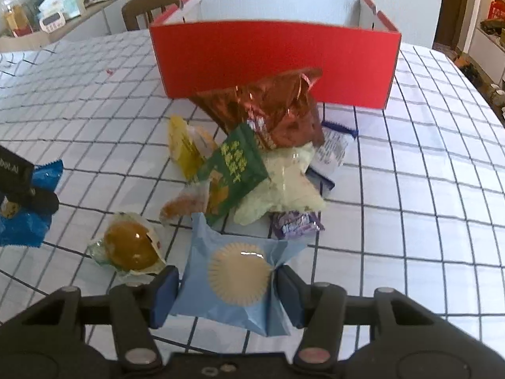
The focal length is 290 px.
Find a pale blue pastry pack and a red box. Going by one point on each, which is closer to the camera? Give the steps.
Pale blue pastry pack: pixel (235, 282), depth ≈ 13.4 cm
Red box: pixel (275, 57), depth ≈ 29.2 cm
Compare the depths: 13.4 < 29.2
Closer: pale blue pastry pack
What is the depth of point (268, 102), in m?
0.215
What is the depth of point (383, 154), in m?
0.278
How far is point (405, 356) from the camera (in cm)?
5.0
